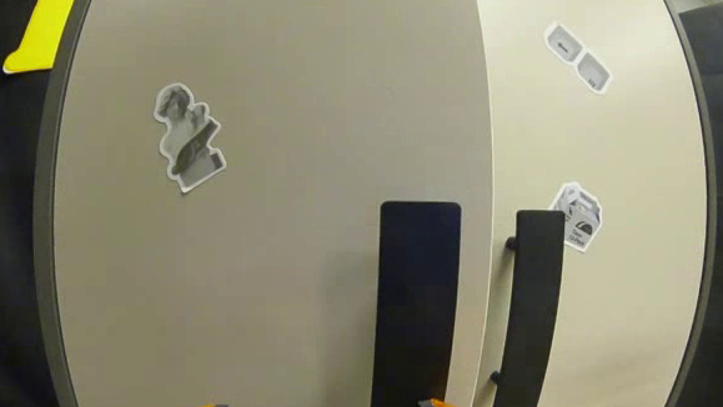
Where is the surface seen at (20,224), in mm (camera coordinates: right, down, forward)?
(-669, 36, 577)

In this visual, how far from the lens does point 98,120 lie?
18.2 centimetres

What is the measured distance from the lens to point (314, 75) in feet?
0.589

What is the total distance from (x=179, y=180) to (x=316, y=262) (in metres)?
0.081

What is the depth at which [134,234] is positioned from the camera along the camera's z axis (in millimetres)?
179

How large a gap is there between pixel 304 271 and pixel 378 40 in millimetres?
129

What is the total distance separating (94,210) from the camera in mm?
180

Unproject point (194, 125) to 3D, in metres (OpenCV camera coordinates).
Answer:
(-0.081, -0.045, 0.180)

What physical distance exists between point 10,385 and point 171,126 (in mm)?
881

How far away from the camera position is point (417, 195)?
0.173m

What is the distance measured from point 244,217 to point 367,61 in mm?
101

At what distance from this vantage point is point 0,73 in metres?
0.546

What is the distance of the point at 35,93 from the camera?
1.933 ft

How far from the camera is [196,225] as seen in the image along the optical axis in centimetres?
17.8

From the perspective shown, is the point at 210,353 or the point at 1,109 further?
the point at 1,109

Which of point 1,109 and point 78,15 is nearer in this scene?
point 78,15

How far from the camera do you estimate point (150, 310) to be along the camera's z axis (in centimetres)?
17.6

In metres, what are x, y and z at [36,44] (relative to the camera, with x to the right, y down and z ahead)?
(-0.682, -0.408, 0.581)

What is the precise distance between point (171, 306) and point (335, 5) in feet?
0.630

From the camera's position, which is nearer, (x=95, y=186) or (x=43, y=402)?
(x=95, y=186)

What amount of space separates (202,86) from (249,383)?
170 mm
